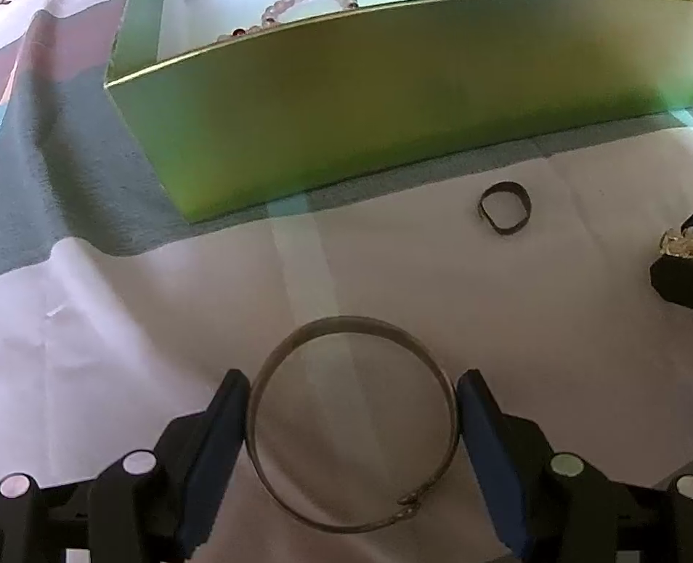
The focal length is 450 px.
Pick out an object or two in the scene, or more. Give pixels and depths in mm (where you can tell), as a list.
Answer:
- bed sheet (60, 326): 150 mm
- silver bangle (351, 326)

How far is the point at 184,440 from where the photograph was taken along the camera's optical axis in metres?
0.088

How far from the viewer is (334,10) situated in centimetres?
22.8

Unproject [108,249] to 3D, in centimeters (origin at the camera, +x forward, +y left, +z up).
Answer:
(16.4, 9.7, 1.2)

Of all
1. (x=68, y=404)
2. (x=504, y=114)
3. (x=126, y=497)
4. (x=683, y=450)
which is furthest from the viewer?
(x=504, y=114)

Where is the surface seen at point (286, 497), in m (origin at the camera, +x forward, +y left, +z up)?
(0.119, 0.018, -0.063)

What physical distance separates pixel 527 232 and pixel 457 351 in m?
0.053

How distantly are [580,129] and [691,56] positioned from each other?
75 mm

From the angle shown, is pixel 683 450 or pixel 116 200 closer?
pixel 683 450

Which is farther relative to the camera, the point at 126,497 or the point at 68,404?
the point at 68,404

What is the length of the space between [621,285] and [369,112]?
0.357 ft

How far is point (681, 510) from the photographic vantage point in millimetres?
55

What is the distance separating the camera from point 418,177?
168 millimetres

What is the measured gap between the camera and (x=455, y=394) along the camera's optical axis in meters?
0.127

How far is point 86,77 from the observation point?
0.229 meters

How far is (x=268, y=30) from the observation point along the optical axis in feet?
0.344

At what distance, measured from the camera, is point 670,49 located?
0.454 ft

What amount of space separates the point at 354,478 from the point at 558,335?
79mm
